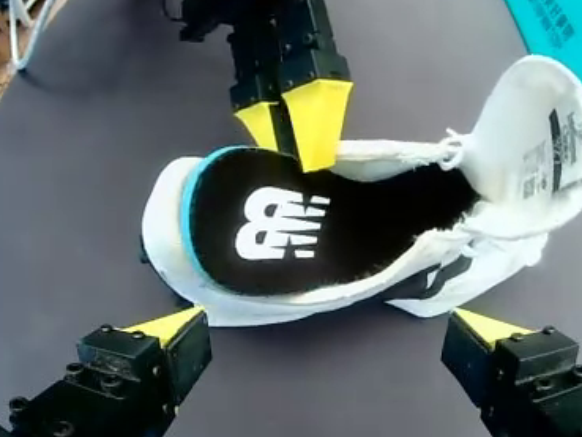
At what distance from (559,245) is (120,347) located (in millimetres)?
360

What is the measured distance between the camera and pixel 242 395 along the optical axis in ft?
0.645

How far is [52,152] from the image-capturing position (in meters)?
0.230

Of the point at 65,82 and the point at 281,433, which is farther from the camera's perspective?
the point at 65,82

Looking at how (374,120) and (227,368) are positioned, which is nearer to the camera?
(227,368)

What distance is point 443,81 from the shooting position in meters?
0.296

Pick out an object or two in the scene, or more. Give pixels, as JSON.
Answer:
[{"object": "black insole", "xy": [275, 224]}]

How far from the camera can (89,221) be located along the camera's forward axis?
21.8cm

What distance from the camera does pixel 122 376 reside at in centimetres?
6.5

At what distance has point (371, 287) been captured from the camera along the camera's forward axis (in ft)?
0.437

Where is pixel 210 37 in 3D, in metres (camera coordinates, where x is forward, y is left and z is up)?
(0.280, 0.082, 0.172)

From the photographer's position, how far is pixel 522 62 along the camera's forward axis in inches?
4.02

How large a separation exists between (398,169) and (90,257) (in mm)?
215

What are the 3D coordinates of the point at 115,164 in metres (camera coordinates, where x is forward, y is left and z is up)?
(0.234, 0.139, 0.039)

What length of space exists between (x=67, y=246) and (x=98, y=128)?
0.331ft

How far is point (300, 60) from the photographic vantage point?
0.131 m

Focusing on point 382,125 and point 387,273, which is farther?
point 382,125

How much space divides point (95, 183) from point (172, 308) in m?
0.114
